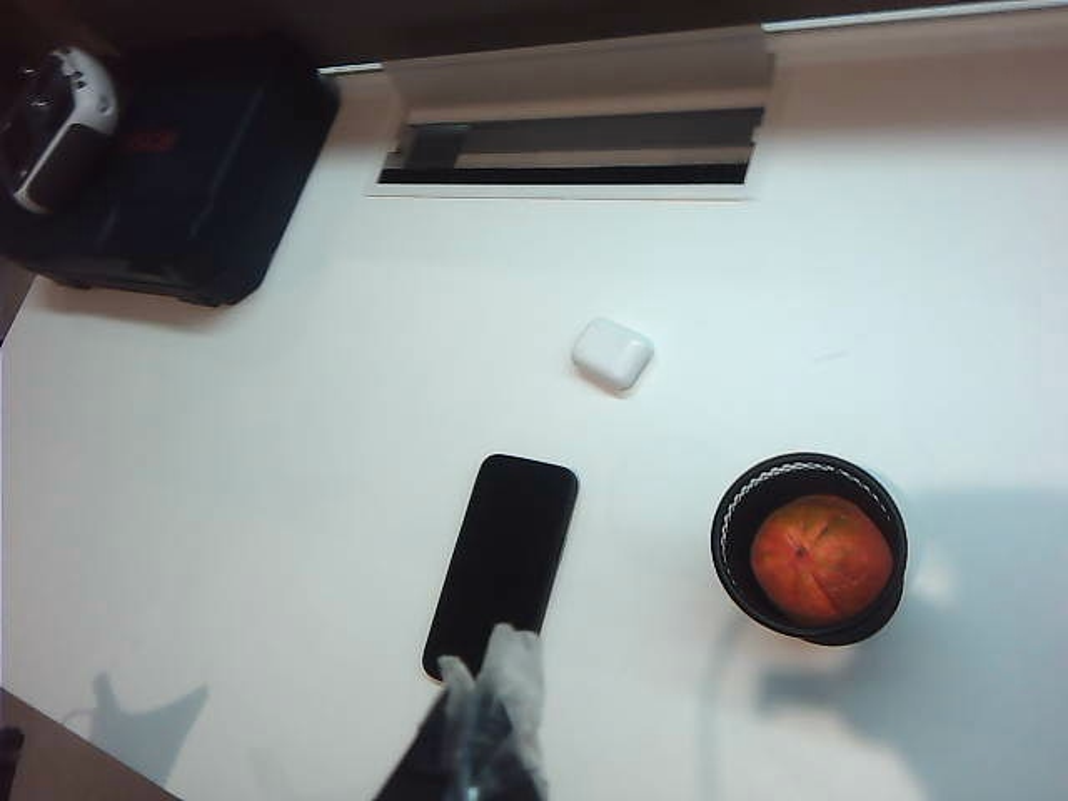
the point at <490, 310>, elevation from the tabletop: 0.0 cm
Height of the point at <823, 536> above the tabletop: 7.2 cm
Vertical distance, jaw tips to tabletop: 40.0 cm
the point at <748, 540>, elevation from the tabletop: 6.2 cm
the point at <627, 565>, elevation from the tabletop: 0.0 cm
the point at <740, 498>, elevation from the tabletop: 9.2 cm
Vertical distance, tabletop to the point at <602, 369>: 1.7 cm
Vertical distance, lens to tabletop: 48.9 cm
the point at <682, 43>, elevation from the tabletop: 4.8 cm
